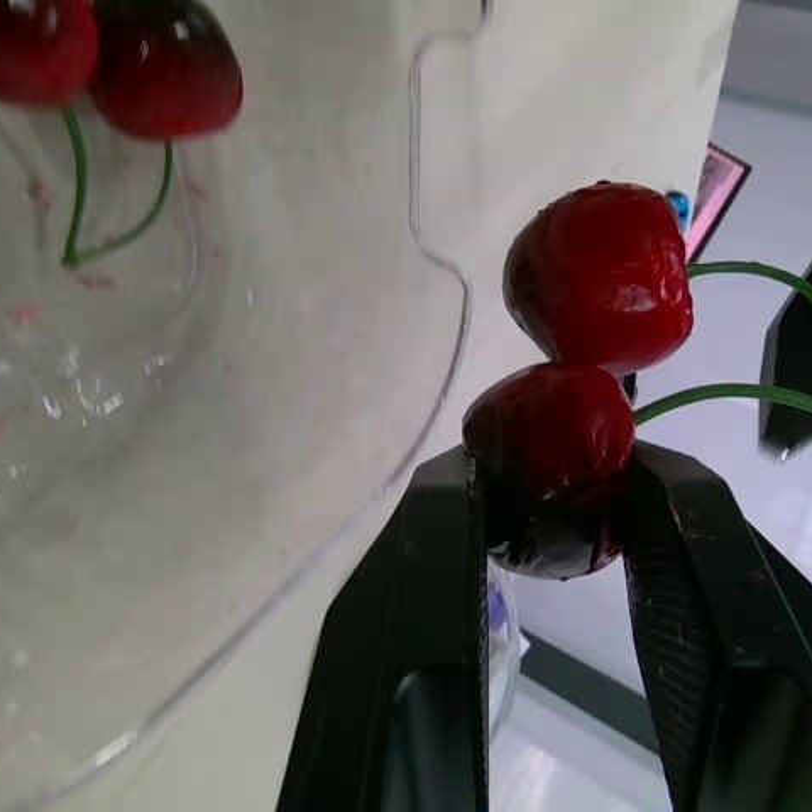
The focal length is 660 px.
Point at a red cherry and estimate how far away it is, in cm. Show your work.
Position in the image: (596, 269)
Edge pixels: (584, 188), (606, 368)
Size in the image = √((606 − 584)² + (368 − 188)²) = 181 px
Actual size ≈ 2.6 cm
Distance from the camera = focal length × actual size / size in the image = 660 × 2.6 / 181 = 9.5 cm
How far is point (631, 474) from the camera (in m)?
0.09
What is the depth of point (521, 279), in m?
0.10
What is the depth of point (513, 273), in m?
0.10
